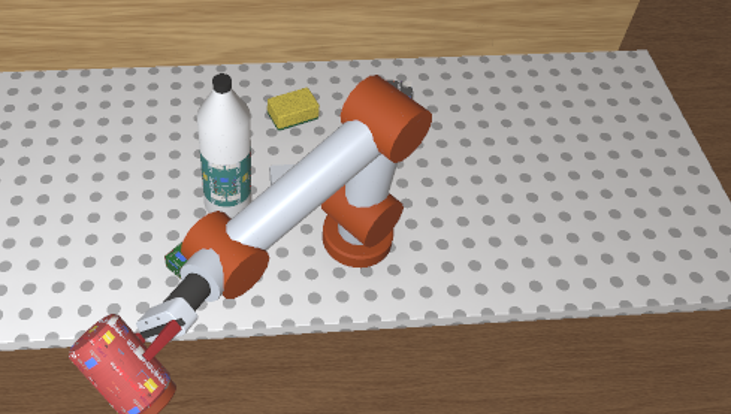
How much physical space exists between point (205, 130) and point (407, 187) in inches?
17.26

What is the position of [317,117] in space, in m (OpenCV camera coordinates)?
(-0.098, -0.182, 1.642)

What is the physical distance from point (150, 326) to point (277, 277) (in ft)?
0.958

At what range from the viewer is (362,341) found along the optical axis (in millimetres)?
2323

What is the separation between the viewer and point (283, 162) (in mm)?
1569

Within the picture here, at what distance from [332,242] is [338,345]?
3.088 ft

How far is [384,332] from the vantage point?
234.8 centimetres

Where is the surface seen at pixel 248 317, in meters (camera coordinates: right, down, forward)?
(-0.195, 0.184, 1.356)

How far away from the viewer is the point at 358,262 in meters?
1.420

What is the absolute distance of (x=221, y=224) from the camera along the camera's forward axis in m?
1.255

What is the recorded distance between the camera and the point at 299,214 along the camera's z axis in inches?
49.04

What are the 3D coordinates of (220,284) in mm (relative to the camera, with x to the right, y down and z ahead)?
(-218, 117, 1215)

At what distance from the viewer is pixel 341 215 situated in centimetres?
137.0

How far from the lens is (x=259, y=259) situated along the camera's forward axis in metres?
1.257

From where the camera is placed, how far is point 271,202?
1236 millimetres
